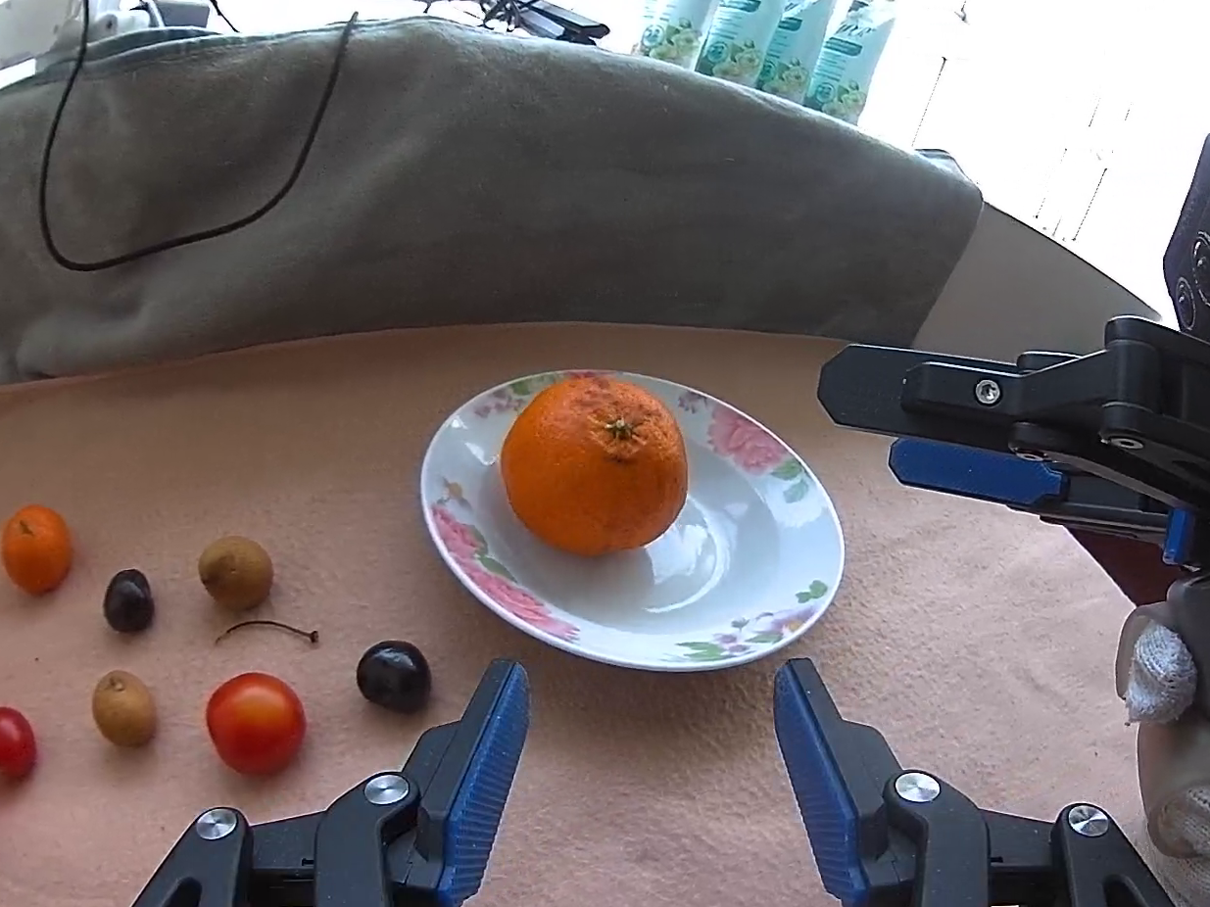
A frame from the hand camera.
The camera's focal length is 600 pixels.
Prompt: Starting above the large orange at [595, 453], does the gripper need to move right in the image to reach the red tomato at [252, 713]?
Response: no

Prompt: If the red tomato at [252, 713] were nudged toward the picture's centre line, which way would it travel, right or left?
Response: right

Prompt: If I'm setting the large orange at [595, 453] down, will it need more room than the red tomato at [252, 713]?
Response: yes

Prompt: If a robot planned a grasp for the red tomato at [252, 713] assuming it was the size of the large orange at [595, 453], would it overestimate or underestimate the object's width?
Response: overestimate

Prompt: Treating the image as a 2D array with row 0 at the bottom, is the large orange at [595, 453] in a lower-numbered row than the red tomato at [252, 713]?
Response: no

